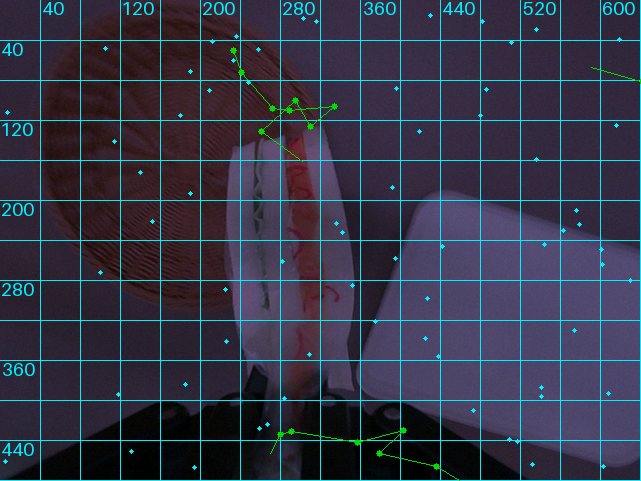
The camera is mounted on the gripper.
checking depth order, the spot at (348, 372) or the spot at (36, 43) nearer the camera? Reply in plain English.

Looks like the spot at (348, 372).

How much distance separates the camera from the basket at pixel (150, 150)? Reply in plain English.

That's 410 mm.

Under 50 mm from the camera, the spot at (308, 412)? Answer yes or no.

no

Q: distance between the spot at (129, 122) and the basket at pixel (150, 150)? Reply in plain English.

It's about 35 mm.

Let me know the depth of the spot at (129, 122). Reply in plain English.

It's roughly 404 mm from the lens.

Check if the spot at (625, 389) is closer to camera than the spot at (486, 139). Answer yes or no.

no

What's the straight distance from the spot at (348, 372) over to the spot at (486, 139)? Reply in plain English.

Approximately 342 mm.

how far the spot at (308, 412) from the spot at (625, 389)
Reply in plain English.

531 mm or so.

